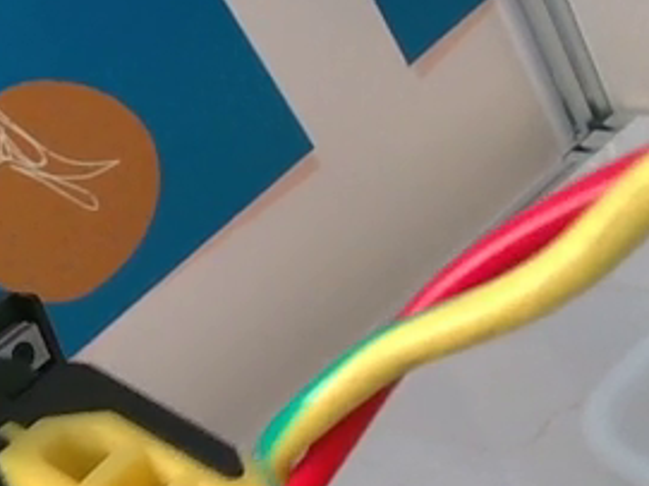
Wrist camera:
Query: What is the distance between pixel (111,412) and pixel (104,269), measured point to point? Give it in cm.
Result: That's roughly 57 cm.
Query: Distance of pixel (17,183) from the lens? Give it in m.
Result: About 0.66 m.
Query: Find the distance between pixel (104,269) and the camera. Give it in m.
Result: It's roughly 0.71 m from the lens.
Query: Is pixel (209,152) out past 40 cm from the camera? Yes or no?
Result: yes
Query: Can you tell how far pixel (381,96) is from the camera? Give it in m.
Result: It's about 0.81 m away.
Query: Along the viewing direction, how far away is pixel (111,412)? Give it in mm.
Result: 148 mm or so.
